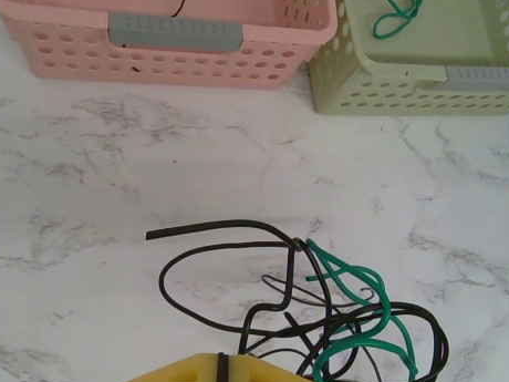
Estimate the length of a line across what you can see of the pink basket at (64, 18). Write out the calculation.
Physical size ≈ 20.2 cm
Edges: (10, 34), (333, 34)
Apparent size = 333 − 10 = 323 px
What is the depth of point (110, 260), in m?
0.300
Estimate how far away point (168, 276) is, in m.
0.306
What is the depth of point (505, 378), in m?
0.343
